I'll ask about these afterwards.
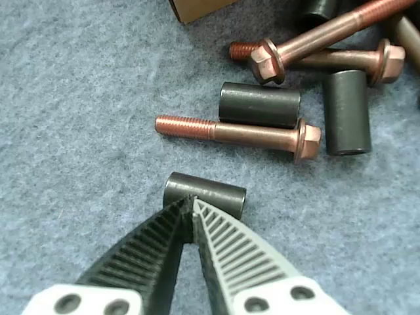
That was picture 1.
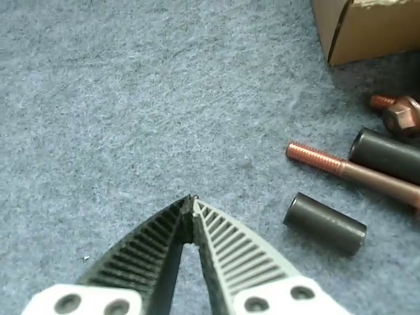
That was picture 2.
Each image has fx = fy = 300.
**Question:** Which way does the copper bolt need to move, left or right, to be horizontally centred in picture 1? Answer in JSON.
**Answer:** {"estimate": "left"}

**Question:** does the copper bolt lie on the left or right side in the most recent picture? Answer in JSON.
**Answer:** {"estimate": "right"}

